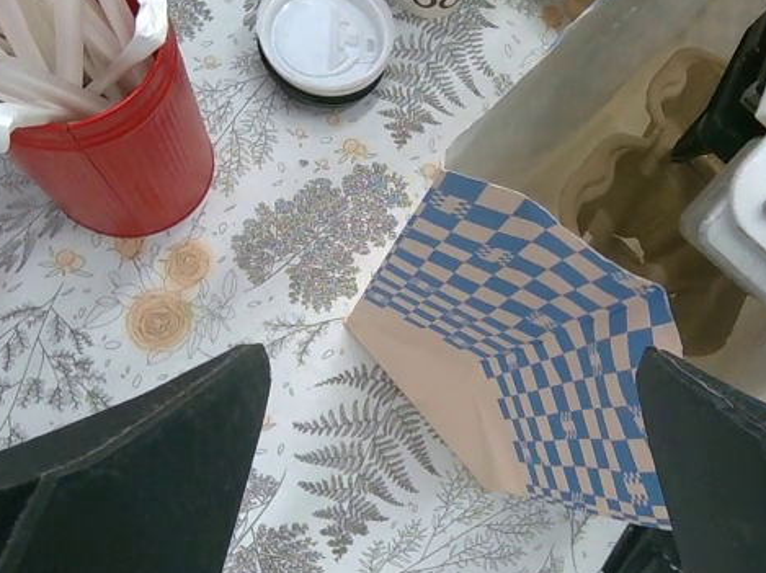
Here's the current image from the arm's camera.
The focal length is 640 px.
Which direction, right or left, would a camera pan that heads away from the red cup? Answer: right
With the camera looking straight north, which compass direction, east or west, leads from the white lid toward the red cup? Answer: west
If a tag for the gripper must sit beside it facing the white lid, should it go on the gripper's right or left side? Answer: left
